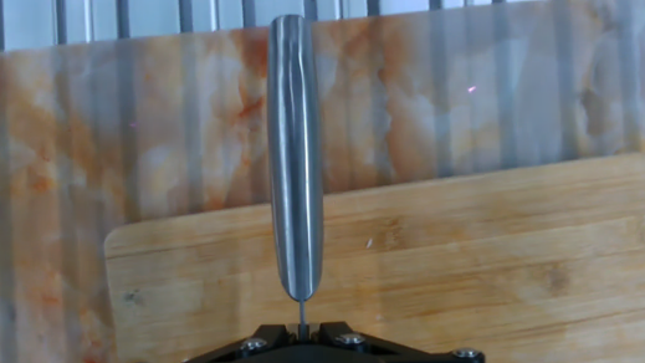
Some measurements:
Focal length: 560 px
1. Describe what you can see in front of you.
A shiny metal handle points away from the black gripper at the bottom edge. Beneath it is a light wooden board with a rounded corner, resting on a glossy surface with orange, brown and whitish marbling. Bright strips with dark lines between them run along the top edge.
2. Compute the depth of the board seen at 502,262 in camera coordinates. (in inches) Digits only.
13.5
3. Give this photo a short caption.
Metal handle above a wooden board
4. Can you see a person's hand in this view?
No, there's no hand in view.
